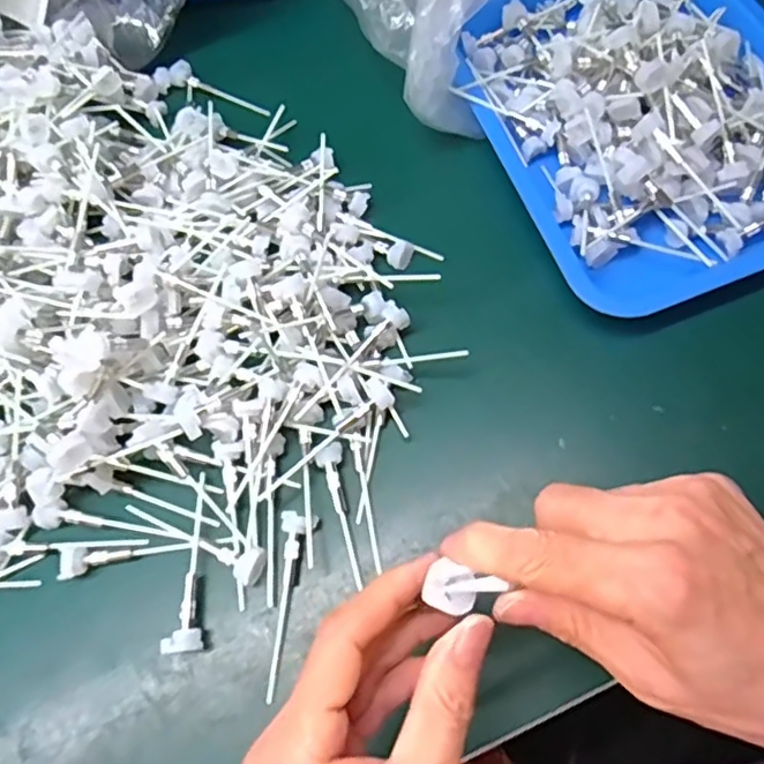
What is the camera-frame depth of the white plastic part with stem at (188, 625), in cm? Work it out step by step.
Edges: (201, 474), (200, 652)
Actual size parallel to the image plane ~ 9.3 cm
Apparent size = sqrt((201 - 200)**2 + (652 - 474)**2) = 178 px
Focal length ~ 670 px
Distance = focal length * actual size / apparent size = 670 * 9.3 / 178 = 35.0 cm
